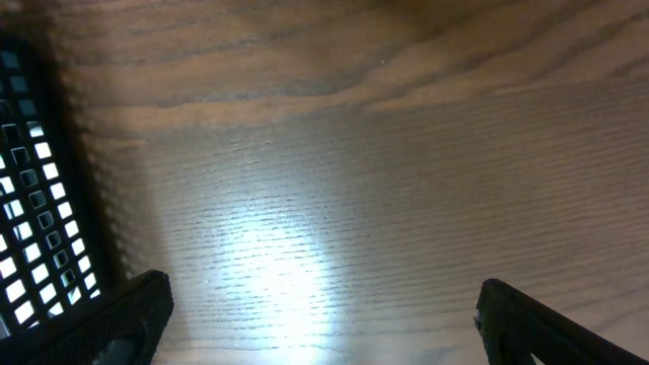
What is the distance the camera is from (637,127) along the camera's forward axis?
196 mm

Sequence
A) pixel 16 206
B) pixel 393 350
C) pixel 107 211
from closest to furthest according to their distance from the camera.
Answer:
pixel 16 206
pixel 107 211
pixel 393 350

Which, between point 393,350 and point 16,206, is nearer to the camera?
point 16,206

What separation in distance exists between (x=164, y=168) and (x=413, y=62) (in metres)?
0.17

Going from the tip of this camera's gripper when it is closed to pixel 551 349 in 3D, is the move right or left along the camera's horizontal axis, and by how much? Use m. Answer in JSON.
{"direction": "right", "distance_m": 0.047}

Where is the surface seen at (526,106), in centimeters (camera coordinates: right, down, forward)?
(12.3, -4.4, 19.5)

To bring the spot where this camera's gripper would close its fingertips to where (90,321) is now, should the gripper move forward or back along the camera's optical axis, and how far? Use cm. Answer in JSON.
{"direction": "back", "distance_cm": 2.8}

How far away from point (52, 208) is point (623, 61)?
0.34m

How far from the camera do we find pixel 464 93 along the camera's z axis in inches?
7.65

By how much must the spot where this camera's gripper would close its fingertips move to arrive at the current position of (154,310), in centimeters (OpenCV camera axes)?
(-4.6, 0.1, -0.4)

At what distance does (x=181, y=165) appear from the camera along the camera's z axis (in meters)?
0.21

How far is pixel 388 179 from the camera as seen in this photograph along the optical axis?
211 millimetres

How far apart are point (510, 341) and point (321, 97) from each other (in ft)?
0.51

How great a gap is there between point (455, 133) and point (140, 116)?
0.20m

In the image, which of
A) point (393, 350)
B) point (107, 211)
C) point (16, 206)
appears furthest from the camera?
point (393, 350)

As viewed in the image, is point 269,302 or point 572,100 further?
point 269,302

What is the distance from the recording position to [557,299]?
231 mm

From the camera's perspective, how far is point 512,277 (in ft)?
0.74

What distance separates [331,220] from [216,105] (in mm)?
103

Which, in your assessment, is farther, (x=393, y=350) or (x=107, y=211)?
(x=393, y=350)

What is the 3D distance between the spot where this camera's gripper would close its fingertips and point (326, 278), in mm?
141

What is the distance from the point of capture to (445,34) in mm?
186

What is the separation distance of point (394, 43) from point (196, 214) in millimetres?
165

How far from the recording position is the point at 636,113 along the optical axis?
0.19m

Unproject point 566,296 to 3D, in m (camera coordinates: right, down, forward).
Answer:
(0.173, 0.082, 0.230)

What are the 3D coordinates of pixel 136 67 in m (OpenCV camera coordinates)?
(-0.111, -0.068, 0.195)

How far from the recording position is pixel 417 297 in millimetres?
234
